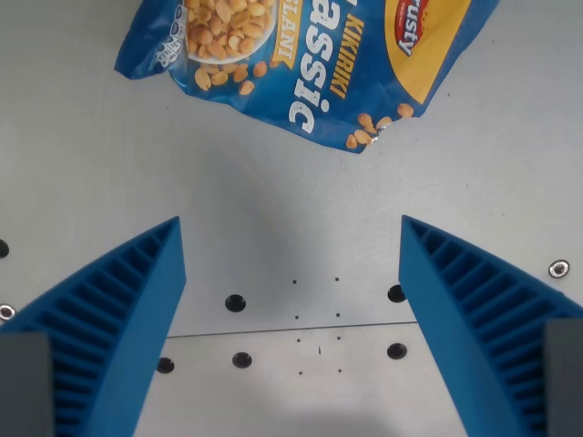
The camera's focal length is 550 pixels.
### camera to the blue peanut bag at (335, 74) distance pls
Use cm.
37.7

